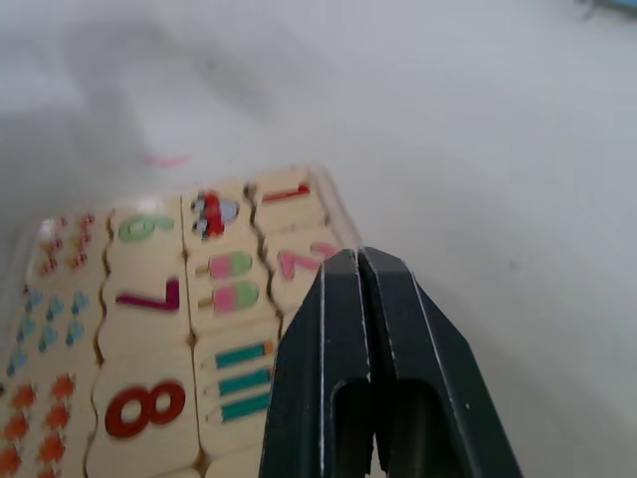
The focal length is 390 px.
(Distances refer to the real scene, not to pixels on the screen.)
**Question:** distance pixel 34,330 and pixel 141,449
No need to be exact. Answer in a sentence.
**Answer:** The segment joining pixel 34,330 and pixel 141,449 has a length of 2 in.

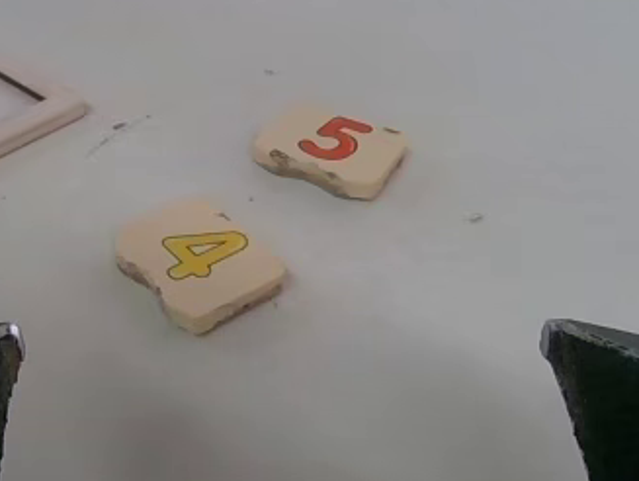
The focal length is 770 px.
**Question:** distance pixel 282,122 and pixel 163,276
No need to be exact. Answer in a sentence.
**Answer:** The segment joining pixel 282,122 and pixel 163,276 has a length of 3 in.

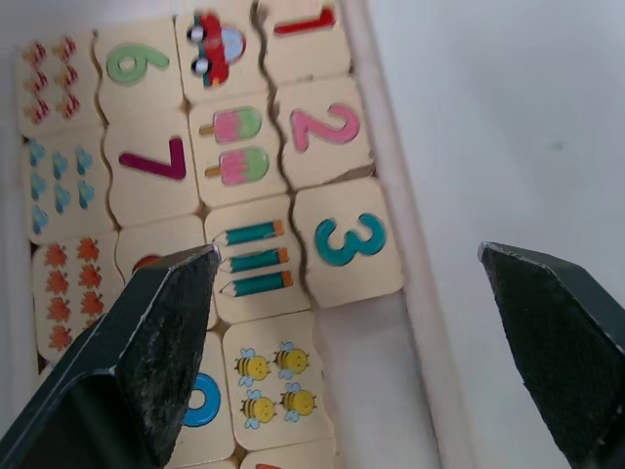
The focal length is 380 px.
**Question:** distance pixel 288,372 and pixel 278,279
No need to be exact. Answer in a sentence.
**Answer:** The segment joining pixel 288,372 and pixel 278,279 has a length of 1 in.

